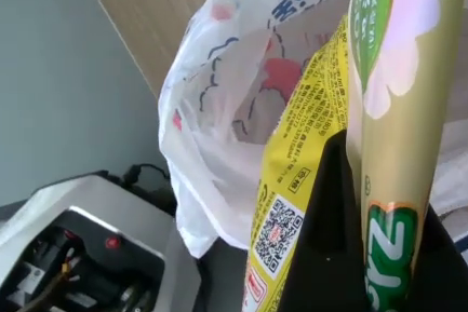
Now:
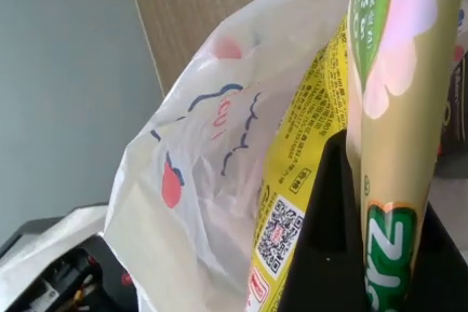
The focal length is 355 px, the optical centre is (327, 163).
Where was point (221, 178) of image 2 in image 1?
[198, 114]
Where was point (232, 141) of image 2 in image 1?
[202, 83]
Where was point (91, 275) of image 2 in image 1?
[72, 249]
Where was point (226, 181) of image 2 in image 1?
[203, 117]
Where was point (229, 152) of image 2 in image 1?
[201, 93]
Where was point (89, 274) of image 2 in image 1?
[70, 248]
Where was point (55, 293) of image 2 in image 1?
[40, 271]
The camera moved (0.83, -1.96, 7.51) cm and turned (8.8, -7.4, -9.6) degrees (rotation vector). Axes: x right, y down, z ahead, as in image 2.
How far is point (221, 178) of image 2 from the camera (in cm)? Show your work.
In image 1: (198, 114)
Lens distortion: small
With the camera's turn undone = (198, 114) rotated by (-8.8, 7.4, 9.6) degrees = (254, 153)
Disparity in x = 254 − 221 = 33 px
Pixels from centre = 254 − 327 = -73 px
Depth = (focal length × move right − pixels from centre × move ahead) / disparity = (355 × 0.83 − (-73) × 7.51) / 33 = (294.65 − (-548.23)) / 33 = 842.88 / 33 = 25.5 cm
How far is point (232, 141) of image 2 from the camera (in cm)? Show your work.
In image 1: (202, 83)
Lens distortion: small
With the camera's turn undone = (202, 83) rotated by (-8.8, 7.4, 9.6) degrees = (263, 126)
Disparity in x = 263 − 232 = 31 px
Pixels from centre = 263 − 327 = -64 px
Depth = (focal length × move right − pixels from centre × move ahead) / disparity = (355 × 0.83 − (-64) × 7.51) / 31 = (294.65 − (-480.64)) / 31 = 775.29 / 31 = 25.0 cm
